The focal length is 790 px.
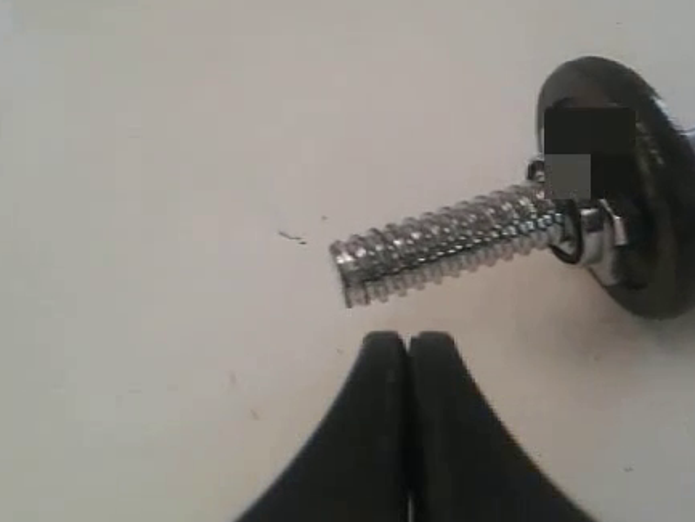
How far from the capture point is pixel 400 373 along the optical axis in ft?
0.336

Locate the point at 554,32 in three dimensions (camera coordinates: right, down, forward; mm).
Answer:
(105, -116, 388)

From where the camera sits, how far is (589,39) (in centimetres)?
38.2

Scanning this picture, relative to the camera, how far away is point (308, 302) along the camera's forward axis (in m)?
0.276

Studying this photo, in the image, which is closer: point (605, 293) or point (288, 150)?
point (605, 293)

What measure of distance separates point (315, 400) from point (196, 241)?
85 mm

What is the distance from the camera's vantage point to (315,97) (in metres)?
0.363

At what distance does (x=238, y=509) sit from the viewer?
8.95 inches

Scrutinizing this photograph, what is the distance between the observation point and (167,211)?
31.3 centimetres

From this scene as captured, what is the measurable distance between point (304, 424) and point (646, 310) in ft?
0.360

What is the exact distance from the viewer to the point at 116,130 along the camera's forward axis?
35.3 cm

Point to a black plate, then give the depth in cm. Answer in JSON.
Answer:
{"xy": [644, 188], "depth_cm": 21.1}

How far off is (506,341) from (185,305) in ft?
0.359

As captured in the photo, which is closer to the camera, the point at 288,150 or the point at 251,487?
the point at 251,487

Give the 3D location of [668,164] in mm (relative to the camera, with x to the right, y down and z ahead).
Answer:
(85, -25, 204)

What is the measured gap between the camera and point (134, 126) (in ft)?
1.164

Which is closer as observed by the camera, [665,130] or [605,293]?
[665,130]

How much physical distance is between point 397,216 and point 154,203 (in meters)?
0.096
